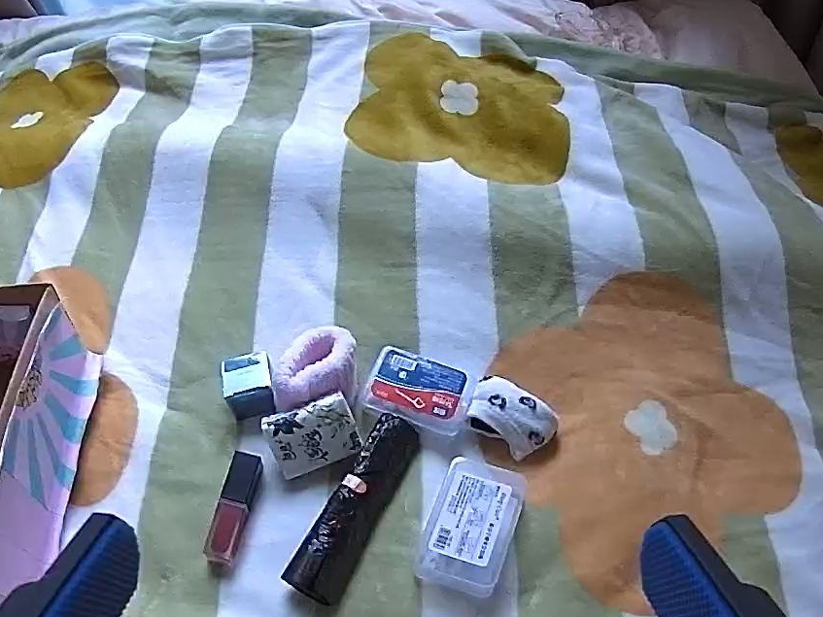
Operator: Distance between the blanket @ (668,252) and the pink scrunchie @ (318,360) please
Report lengths in cm.
Robot: roughly 31.5 centimeters
Operator: Would a 10 centimeters slot accommodate the pink scrunchie widthwise? Write 1 for yes and 0 for no.
Robot: 1
